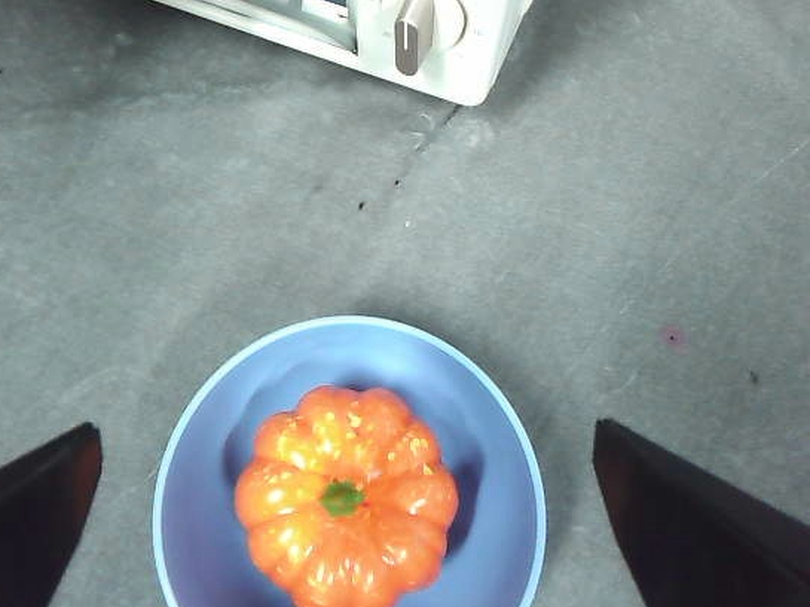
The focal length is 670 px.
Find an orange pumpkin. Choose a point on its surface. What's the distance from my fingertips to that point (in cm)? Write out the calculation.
Where the fingertips would meet: pixel (351, 443), depth ≈ 12.3 cm
Orange pumpkin: pixel (347, 499), depth ≈ 22.8 cm
Forward = object depth - fingertip depth = 22.8 - 12.3 = 10.5 cm
Right of the fingertips ≈ -0.1 cm
Down from the fingertips ≈ 4.4 cm
Total distance = √(forward² + right² + down²) = √(10.5² + (-0.1)² + 4.4²) = 11.4 cm
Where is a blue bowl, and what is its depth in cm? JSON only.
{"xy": [199, 524], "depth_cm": 25.6}
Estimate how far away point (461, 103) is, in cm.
31.6
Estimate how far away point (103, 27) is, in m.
0.378
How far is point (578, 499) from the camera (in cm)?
28.1
